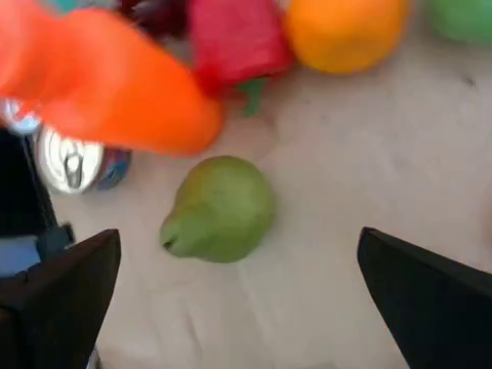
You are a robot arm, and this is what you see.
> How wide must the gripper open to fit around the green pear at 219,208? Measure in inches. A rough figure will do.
3 inches
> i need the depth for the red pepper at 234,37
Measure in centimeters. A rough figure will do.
20 centimeters
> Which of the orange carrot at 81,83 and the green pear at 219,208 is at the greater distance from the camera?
the green pear
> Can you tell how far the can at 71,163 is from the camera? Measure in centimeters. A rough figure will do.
30 centimeters
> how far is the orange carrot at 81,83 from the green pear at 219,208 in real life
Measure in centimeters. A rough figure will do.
10 centimeters
